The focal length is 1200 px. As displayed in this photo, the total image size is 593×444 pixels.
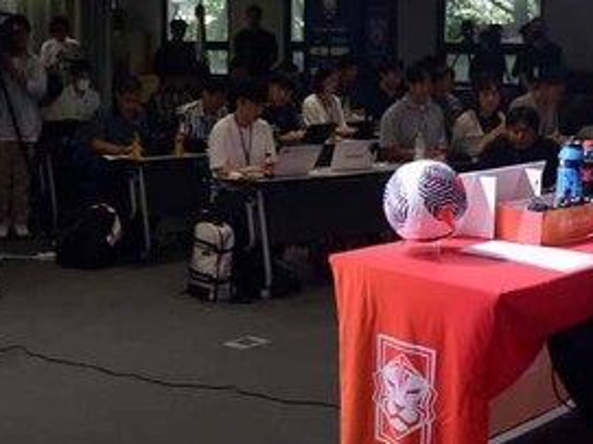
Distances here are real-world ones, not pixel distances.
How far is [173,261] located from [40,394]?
2928mm

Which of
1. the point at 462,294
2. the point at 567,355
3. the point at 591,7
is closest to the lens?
the point at 462,294

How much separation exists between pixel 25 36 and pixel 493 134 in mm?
3385

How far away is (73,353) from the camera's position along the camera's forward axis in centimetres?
544

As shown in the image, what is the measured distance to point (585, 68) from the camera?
13.3m

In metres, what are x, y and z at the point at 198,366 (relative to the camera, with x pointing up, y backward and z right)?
(-0.64, -5.26, -0.43)

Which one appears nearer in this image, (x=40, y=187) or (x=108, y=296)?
(x=108, y=296)

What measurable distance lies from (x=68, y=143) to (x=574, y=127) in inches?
175

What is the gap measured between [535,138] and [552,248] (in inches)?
150

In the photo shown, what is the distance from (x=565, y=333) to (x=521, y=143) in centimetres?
370

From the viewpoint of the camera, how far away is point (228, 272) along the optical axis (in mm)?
6556

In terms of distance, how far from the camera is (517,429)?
13.5 ft

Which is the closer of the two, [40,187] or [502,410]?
[502,410]

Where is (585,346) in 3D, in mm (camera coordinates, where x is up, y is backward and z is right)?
(-348, -3424, 806)

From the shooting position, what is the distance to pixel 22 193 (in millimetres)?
8440

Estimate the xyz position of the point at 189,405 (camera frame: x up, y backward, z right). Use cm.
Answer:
(-72, -467, -42)

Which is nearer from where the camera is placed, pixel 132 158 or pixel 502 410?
pixel 502 410

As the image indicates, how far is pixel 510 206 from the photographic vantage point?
11.4 feet

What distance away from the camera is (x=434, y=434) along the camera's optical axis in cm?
305

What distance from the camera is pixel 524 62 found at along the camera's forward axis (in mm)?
12513

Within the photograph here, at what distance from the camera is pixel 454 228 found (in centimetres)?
337

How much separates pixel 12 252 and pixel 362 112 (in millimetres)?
4019

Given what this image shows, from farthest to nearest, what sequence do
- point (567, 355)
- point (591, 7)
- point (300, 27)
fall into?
point (300, 27), point (591, 7), point (567, 355)
